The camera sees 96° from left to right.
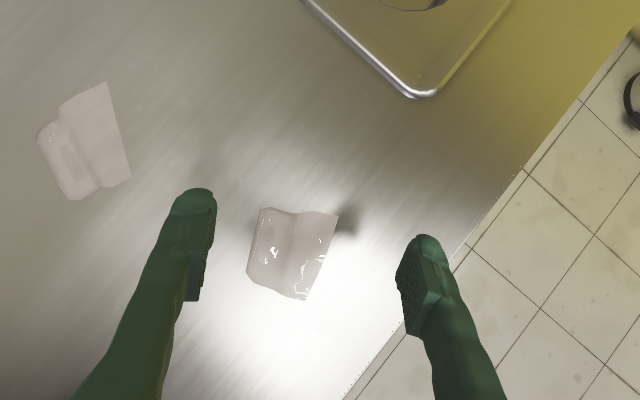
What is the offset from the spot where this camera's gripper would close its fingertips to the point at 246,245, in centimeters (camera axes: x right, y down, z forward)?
(-4.8, 1.3, 6.9)

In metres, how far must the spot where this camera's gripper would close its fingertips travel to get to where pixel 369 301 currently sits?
0.104

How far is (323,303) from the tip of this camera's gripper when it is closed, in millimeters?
94

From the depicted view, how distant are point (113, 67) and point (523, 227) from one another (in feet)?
4.716

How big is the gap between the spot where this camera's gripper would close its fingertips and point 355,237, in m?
0.083

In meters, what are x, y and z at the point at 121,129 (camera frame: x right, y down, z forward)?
(-0.133, -0.047, 0.195)

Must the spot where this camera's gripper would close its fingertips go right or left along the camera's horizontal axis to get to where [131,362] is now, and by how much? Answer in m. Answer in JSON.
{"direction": "left", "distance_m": 0.034}

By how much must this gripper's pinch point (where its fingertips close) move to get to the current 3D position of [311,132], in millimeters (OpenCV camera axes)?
(-3, -67, 74)

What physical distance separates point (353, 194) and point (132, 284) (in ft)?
0.537

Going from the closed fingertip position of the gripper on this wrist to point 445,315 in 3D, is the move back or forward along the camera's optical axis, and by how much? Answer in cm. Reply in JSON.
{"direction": "back", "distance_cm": 3.9}

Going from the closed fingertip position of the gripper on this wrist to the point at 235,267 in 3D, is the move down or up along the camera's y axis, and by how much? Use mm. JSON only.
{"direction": "down", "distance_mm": 29}

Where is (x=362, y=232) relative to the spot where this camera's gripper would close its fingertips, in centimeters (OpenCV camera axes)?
(3.5, 0.5, 7.8)

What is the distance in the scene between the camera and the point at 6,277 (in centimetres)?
18.7

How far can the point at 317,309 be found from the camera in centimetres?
20.9

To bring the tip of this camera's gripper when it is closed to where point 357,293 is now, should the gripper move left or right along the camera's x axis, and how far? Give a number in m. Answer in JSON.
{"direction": "right", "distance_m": 0.031}

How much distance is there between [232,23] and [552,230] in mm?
1488

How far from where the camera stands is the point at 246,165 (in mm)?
204

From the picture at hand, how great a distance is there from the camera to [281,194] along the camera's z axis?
206mm

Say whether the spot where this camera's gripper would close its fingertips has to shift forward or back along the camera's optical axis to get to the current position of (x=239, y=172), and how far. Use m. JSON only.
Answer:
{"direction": "forward", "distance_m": 0.069}

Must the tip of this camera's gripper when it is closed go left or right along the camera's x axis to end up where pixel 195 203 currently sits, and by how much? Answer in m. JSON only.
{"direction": "left", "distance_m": 0.045}
